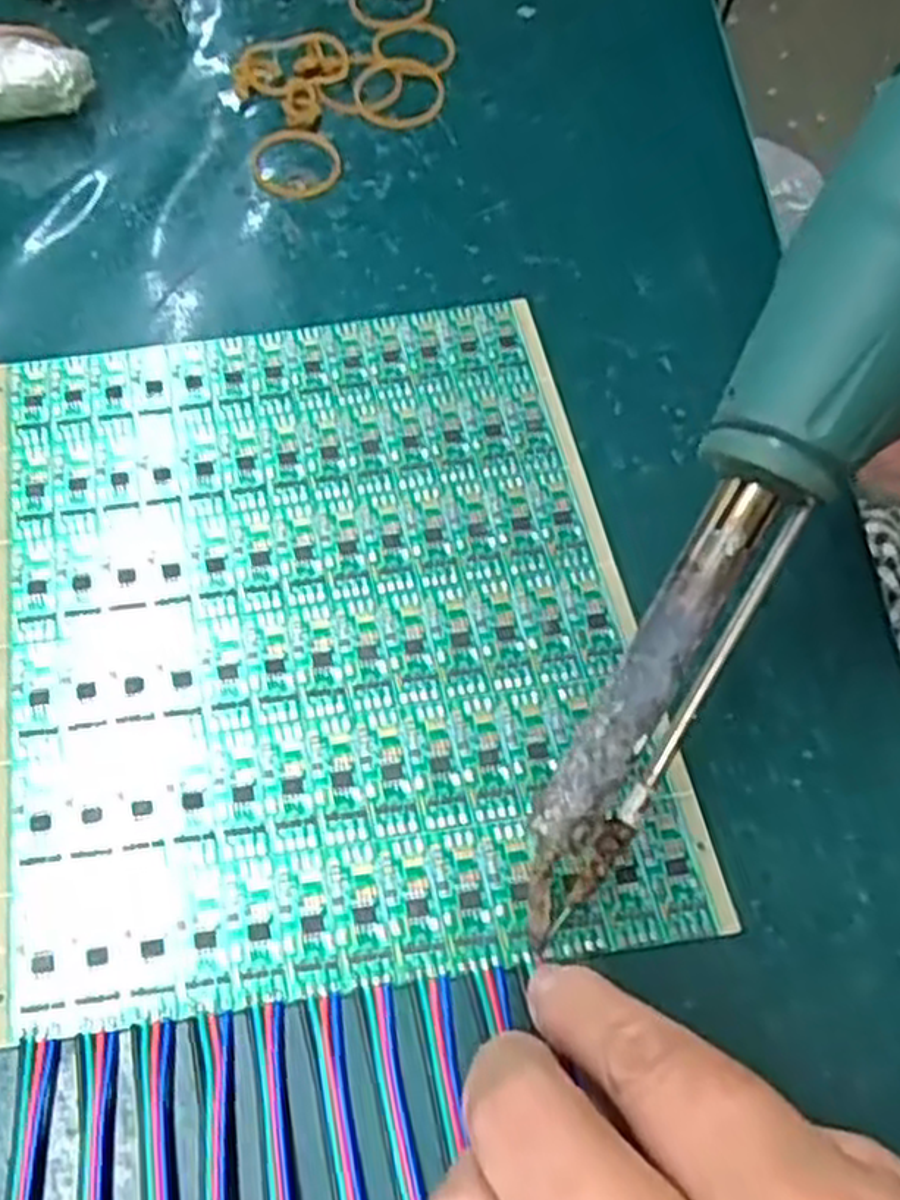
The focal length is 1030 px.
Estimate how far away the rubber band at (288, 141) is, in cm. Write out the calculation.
Endpoints: (250, 164), (342, 164)
Physical size ≈ 3.2 cm
Size in pixels = 342 − 250 = 92 px
Depth = focal length × physical size ÷ size in pixels = 1030 × 3.2 ÷ 92 = 35.8 cm
